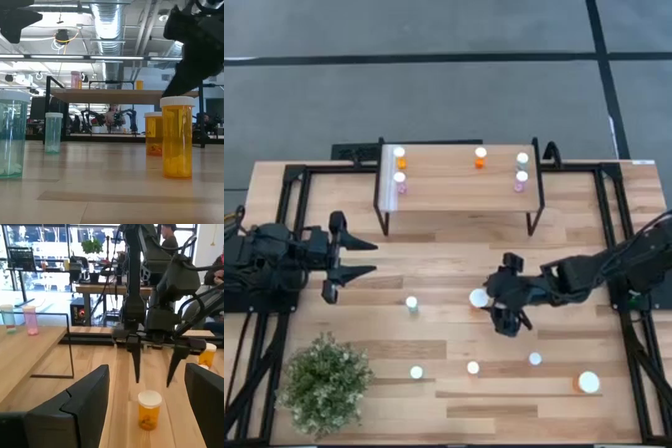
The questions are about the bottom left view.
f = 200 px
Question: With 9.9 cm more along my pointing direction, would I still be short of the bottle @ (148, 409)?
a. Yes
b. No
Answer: a

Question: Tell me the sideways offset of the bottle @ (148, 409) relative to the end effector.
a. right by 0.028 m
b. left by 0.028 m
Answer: a

